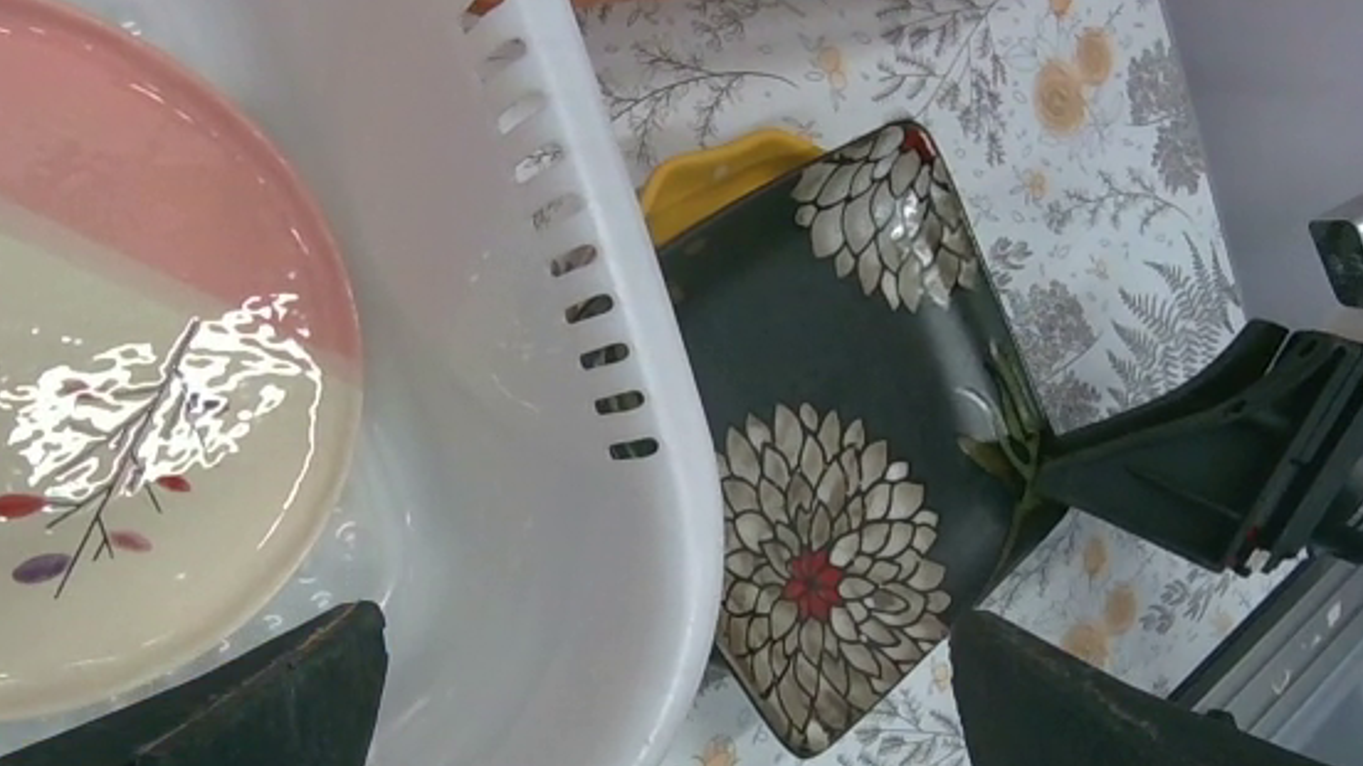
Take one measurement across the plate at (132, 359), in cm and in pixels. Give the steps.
Real size ≈ 19.7 cm
Opposite edges: (132, 38), (132, 685)
Size in the image = 685 - 38 = 647 px
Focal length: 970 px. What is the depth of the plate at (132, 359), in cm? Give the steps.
Distance = focal length * real size / size in the image = 970 * 19.7 / 647 = 29.5 cm
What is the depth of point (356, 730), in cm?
13.8
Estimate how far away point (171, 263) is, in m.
0.30
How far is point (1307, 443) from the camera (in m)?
0.37
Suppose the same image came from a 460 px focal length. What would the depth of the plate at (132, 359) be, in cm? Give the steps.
Distance = focal length * real size / size in the image = 460 * 19.7 / 647 = 14.0 cm
